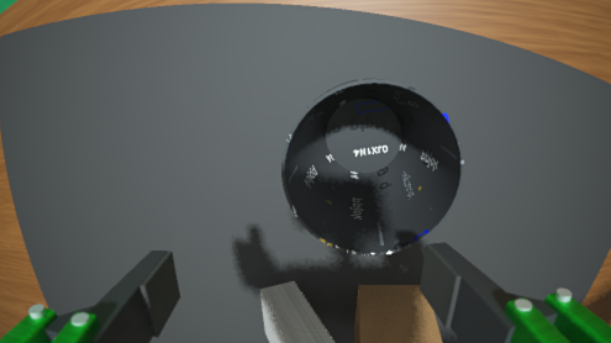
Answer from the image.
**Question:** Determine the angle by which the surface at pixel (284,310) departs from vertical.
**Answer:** 0 deg

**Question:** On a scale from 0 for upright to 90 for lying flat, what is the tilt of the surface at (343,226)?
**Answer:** 3 deg

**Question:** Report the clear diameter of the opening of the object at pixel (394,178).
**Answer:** 8 centimeters

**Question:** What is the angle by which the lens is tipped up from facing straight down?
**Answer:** 19 deg

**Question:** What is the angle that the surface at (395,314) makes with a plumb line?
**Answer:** 0 deg

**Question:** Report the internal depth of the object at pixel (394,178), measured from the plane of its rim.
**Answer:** 8 centimeters

